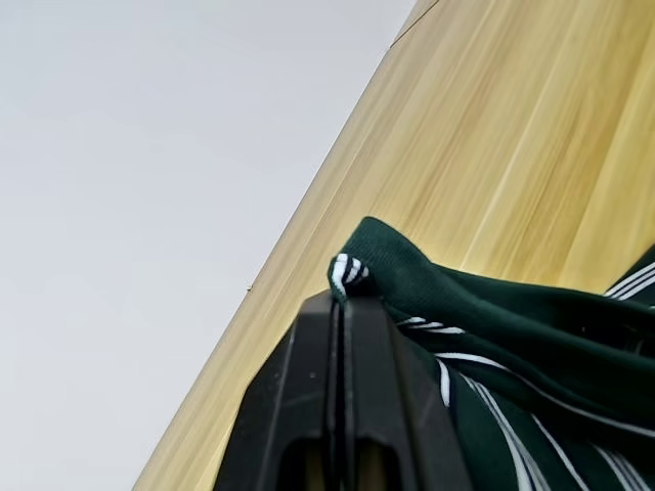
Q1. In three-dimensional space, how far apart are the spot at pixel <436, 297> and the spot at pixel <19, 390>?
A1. 919 millimetres

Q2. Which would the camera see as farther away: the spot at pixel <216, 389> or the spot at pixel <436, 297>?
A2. the spot at pixel <216, 389>

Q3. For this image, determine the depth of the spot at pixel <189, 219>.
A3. 767 millimetres

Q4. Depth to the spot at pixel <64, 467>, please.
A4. 695 millimetres

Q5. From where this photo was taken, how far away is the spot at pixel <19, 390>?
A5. 643 millimetres

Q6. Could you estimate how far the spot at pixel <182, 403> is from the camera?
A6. 789 millimetres

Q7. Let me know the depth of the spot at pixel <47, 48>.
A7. 618 millimetres

